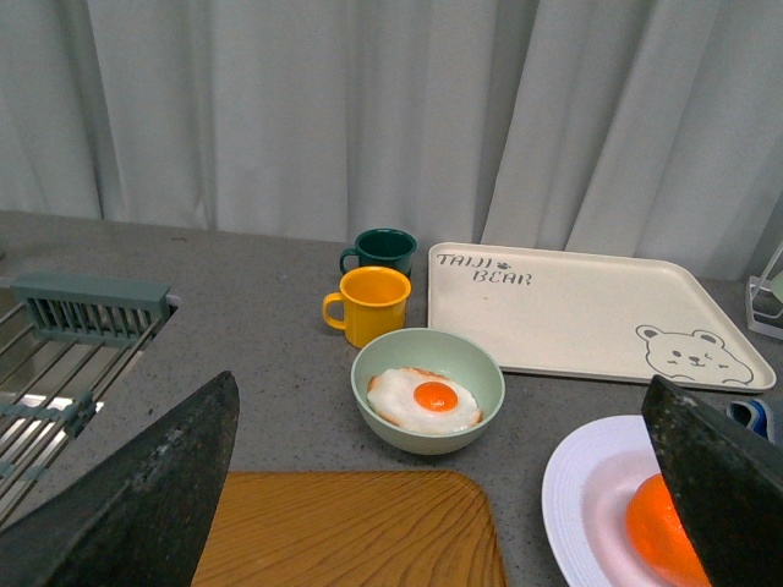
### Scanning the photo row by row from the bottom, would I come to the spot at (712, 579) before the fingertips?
Yes.

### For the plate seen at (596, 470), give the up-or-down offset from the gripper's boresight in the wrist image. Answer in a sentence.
I'd say 25.2 centimetres down.

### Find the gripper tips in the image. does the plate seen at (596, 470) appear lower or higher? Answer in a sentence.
The plate seen at (596, 470) is lower in the image.

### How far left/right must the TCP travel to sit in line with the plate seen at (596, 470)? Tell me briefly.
Close to 15.9 centimetres right.

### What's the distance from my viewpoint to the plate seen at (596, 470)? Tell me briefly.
39.7 centimetres.

